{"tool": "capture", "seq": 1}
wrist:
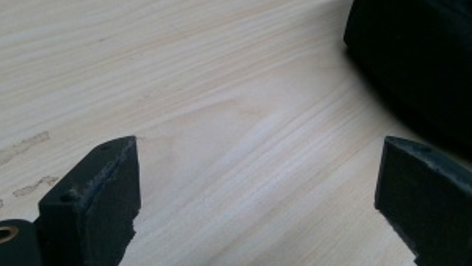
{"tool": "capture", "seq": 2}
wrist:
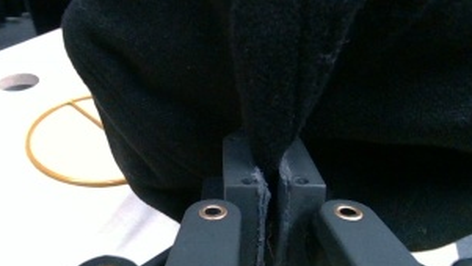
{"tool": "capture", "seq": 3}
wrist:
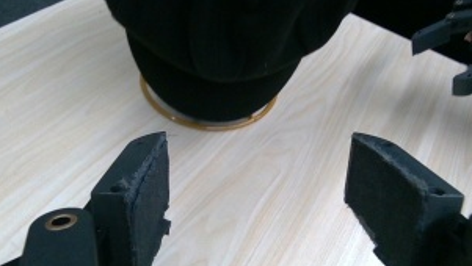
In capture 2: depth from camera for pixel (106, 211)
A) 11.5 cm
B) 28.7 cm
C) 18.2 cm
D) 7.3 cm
B
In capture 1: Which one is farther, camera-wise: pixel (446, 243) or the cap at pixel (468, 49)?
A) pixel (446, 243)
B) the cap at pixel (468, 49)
B
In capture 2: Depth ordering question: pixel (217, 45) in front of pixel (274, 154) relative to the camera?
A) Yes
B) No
B
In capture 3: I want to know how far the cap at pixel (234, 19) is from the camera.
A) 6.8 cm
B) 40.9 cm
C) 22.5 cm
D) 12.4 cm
C
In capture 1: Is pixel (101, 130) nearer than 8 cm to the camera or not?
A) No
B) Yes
A
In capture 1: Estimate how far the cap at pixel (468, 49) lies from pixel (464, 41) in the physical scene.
0.4 cm.
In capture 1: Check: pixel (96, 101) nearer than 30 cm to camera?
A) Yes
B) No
A
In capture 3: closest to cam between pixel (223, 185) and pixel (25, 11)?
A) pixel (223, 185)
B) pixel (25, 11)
A
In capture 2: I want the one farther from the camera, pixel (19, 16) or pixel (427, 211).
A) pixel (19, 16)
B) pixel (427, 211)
A
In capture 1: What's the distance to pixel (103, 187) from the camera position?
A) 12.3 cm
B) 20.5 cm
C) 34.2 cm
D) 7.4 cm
D
